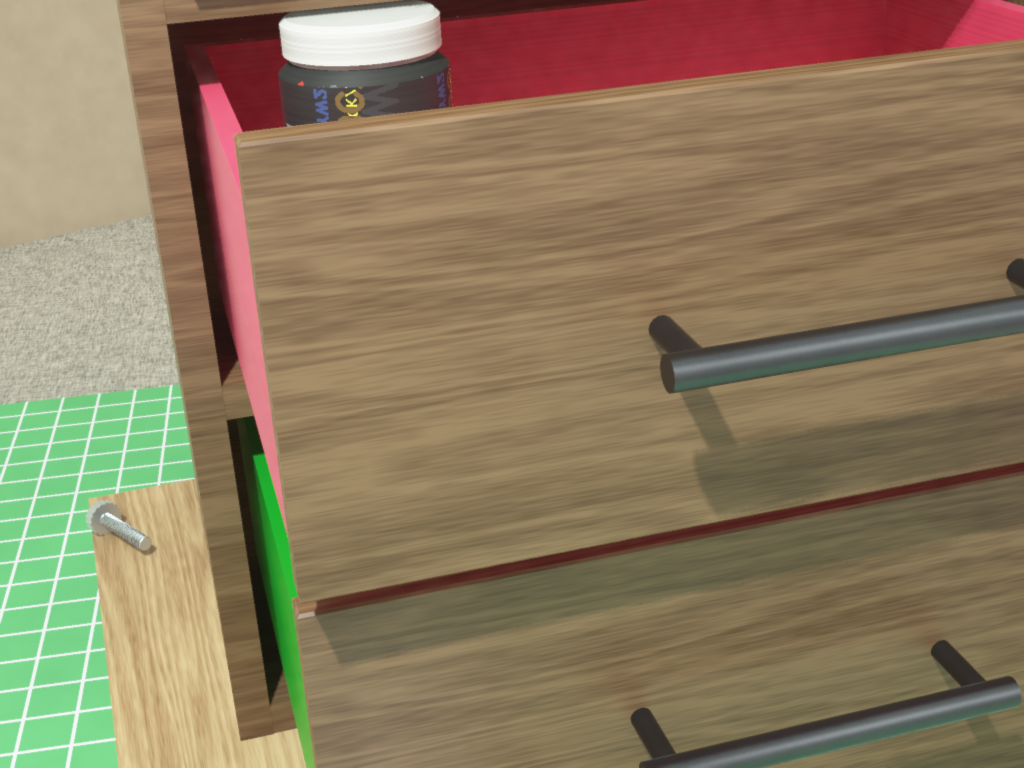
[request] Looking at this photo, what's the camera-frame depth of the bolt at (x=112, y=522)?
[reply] That's 30.7 inches.
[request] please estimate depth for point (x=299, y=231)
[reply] About 14.5 inches from the camera.
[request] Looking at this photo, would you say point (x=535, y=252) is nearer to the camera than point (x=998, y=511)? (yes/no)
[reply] yes
